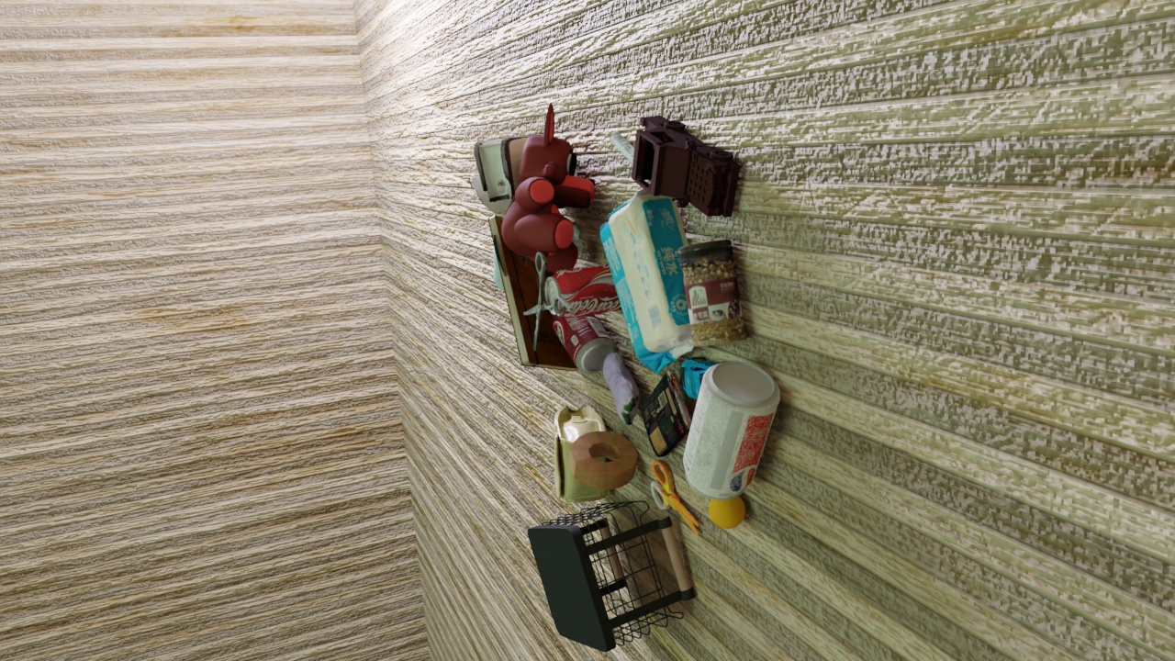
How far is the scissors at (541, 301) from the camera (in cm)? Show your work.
Opposite edges: (540, 251), (533, 351)
True size parallel to the image plane ~ 13.2 cm
Size in the image = sqrt((540 - 533)**2 + (351 - 251)**2) = 100 px
Focal length ~ 840 px
Depth = focal length * true size / size in the image = 840 * 13.2 / 100 = 110.9 cm
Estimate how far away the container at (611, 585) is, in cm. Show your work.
Opposite edges: (546, 597), (682, 549)
True size parallel to the image plane ~ 19.9 cm
Size in the image = sqrt((682 - 546)**2 + (597 - 549)**2) = 144 px
Depth = focal length * true size / size in the image = 840 * 19.9 / 144 = 116.1 cm
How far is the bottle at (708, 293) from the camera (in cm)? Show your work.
Opposite edges: (703, 242), (720, 344)
True size parallel to the image plane ~ 10.9 cm
Size in the image = sqrt((720 - 703)**2 + (344 - 242)**2) = 103 px
Depth = focal length * true size / size in the image = 840 * 10.9 / 103 = 88.9 cm
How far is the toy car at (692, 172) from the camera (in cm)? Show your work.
Opposite edges: (633, 146), (737, 184)
True size parallel to the image plane ~ 11.9 cm
Size in the image = sqrt((737 - 633)**2 + (184 - 146)**2) = 111 px
Depth = focal length * true size / size in the image = 840 * 11.9 / 111 = 90.1 cm
